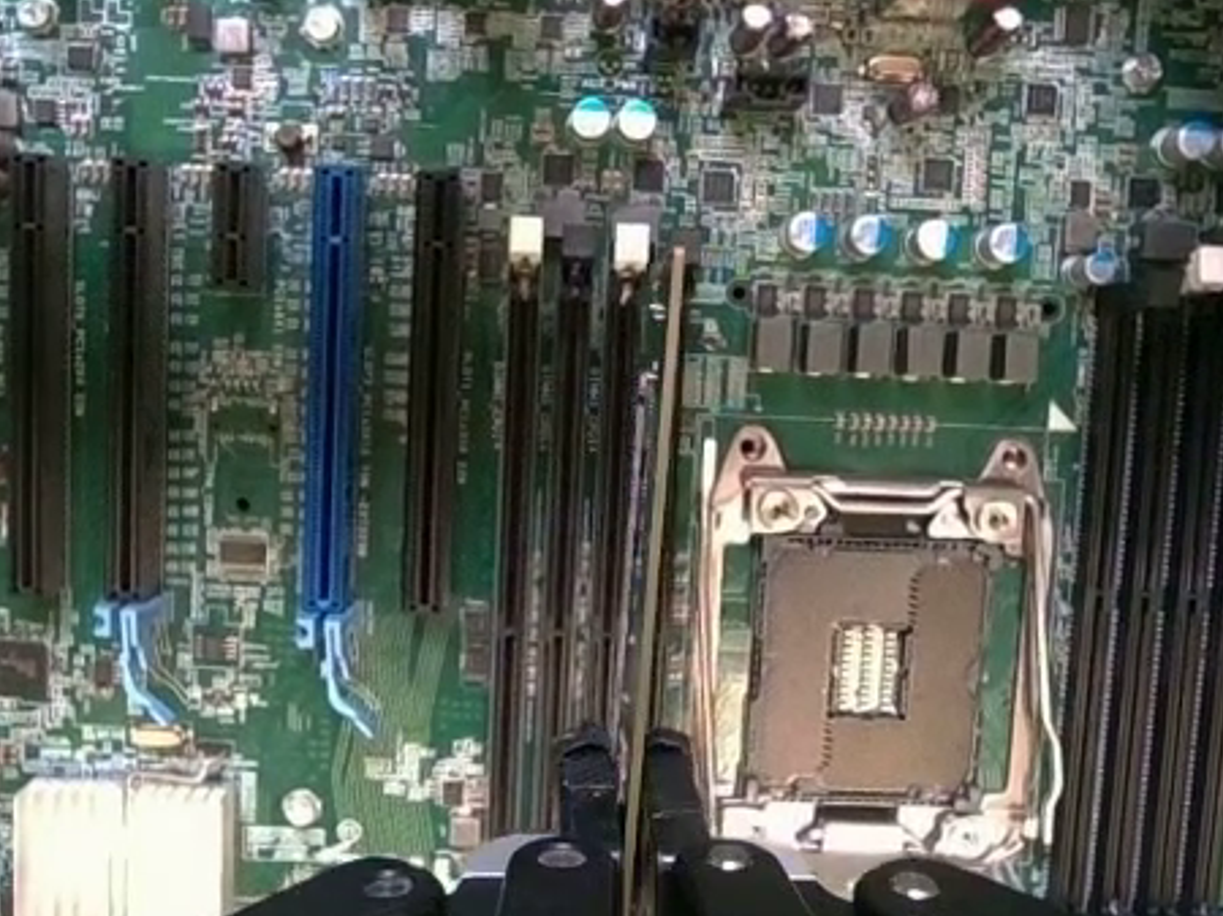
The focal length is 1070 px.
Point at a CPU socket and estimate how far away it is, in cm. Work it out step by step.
Position in the image: (865, 626)
Opposite edges: (868, 852), (887, 480)
Apparent size = sqrt((887 - 868)^2 + (852 - 480)^2) = 372 px
Actual size: about 8.1 cm
Distance = focal length * actual size / apparent size = 1070 * 8.1 / 372 = 23.3 cm
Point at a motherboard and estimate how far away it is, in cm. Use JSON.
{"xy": [270, 433], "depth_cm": 22.6}
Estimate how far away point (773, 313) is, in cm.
22.5
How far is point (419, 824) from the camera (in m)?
0.233
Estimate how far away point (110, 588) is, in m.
0.219
